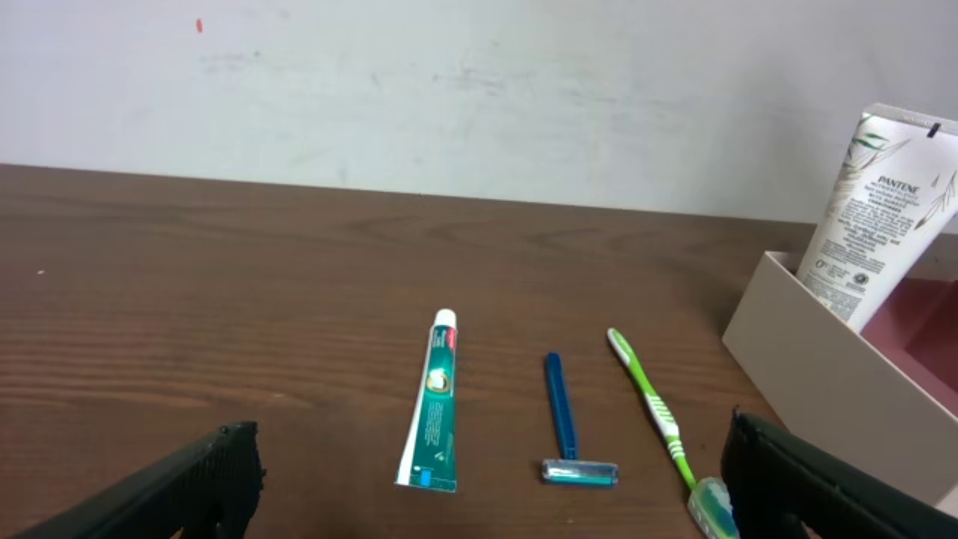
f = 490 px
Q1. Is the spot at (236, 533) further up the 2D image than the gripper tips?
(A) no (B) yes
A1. A

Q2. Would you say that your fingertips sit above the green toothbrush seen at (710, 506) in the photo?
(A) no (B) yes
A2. B

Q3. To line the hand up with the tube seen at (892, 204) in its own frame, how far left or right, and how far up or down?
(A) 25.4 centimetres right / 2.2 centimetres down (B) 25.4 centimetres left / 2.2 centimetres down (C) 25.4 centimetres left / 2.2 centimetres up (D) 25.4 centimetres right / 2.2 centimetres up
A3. A

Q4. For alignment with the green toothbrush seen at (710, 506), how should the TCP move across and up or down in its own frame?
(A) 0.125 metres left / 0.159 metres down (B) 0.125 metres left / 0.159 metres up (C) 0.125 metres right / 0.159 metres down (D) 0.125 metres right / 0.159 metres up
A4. C

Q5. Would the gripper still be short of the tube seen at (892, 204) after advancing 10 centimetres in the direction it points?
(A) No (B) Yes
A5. B

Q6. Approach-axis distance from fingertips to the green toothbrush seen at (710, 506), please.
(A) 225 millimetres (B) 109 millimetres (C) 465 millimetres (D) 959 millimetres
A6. B

